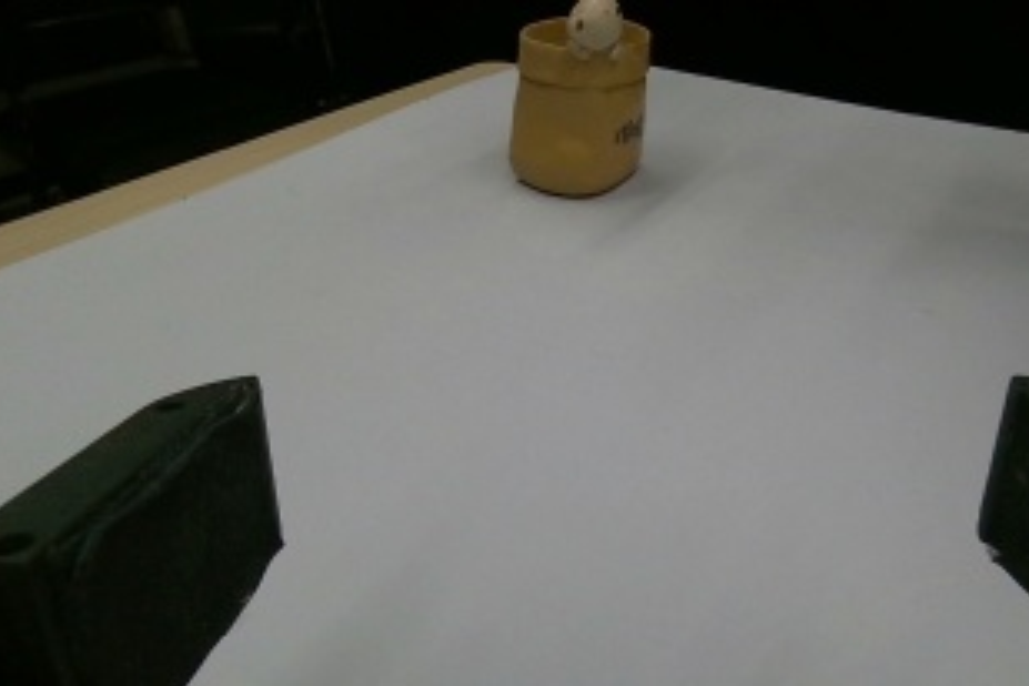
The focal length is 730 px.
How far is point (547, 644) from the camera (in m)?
0.191
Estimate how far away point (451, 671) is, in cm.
18.4
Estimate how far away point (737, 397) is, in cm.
27.4
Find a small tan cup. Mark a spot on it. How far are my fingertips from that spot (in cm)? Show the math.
Where the fingertips would meet: pixel (641, 448), depth ≈ 11.4 cm
Small tan cup: pixel (577, 124), depth ≈ 38.5 cm
Ahead = object depth - fingertip depth = 38.5 - 11.4 = 27.1 cm
Right of the fingertips ≈ -1.1 cm
Down from the fingertips ≈ -15.4 cm
Total distance = √(ahead² + right² + down²) = √(27.1² + (-1.1)² + (-15.4)²) = 31.2 cm
